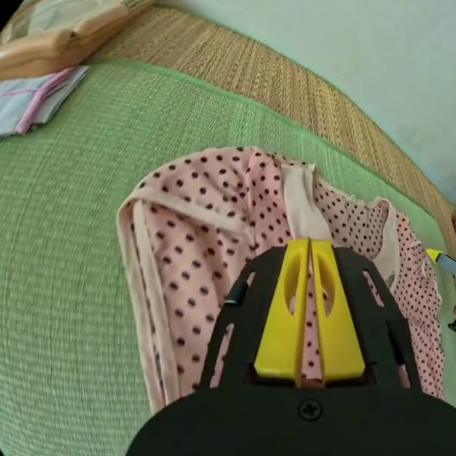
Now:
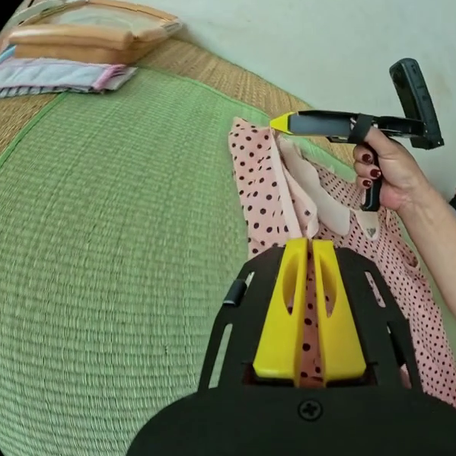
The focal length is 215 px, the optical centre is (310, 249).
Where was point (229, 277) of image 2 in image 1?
hidden
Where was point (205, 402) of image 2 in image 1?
on the gripper
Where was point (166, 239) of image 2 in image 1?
[129, 371]
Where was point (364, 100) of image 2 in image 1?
[399, 85]
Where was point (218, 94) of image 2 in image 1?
[200, 85]
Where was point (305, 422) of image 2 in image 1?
on the gripper
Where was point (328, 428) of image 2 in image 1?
on the gripper
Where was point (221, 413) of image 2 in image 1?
on the gripper
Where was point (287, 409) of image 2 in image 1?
on the gripper
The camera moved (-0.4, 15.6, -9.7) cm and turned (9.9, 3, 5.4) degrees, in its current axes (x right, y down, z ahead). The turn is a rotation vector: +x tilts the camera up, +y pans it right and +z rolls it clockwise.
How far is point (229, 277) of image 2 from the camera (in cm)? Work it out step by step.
Match in image 1: hidden, so can't triangulate
Estimated depth ~ 22.8 cm
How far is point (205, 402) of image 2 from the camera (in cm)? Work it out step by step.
Match in image 1: it moves with the camera, so can't triangulate
Estimated depth ~ 4.7 cm
